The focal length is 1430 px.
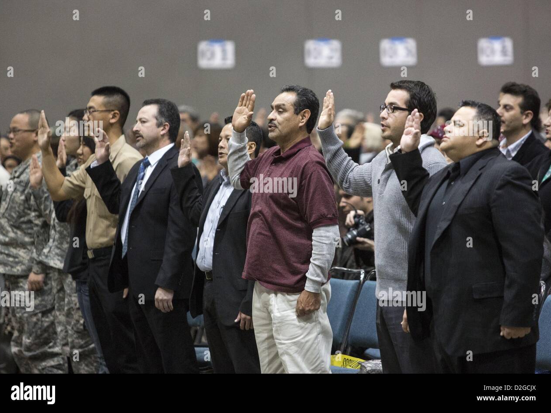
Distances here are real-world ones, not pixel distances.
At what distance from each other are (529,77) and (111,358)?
9950mm

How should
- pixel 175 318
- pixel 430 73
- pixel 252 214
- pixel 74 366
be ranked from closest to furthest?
pixel 252 214, pixel 175 318, pixel 74 366, pixel 430 73

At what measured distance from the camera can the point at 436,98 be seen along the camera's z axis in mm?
5735

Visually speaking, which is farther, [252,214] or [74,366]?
[74,366]

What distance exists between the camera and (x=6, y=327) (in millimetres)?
9349

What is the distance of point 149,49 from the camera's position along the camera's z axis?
56.3ft

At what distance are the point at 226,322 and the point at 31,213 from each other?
9.34 feet

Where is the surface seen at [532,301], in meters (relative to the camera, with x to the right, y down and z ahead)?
(0.81, 0.30, 4.51)

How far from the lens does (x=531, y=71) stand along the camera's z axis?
16161 millimetres

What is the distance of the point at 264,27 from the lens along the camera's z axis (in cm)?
1705

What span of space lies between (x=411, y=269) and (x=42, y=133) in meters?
3.19

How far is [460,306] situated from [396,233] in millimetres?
759

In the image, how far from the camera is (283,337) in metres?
5.38

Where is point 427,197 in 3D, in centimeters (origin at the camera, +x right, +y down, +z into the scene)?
(53, -3, 496)

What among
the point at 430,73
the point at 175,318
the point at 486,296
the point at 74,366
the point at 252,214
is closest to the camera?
the point at 486,296

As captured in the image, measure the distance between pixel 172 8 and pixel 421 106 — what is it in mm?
11782

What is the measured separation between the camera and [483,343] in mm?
4521

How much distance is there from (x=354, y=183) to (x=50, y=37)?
11769mm

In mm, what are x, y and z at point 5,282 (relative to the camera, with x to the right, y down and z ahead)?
(-1681, 470, 8857)

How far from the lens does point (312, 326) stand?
17.7 ft

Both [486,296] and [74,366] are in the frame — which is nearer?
[486,296]

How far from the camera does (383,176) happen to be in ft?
18.0

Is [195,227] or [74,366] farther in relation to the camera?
[74,366]
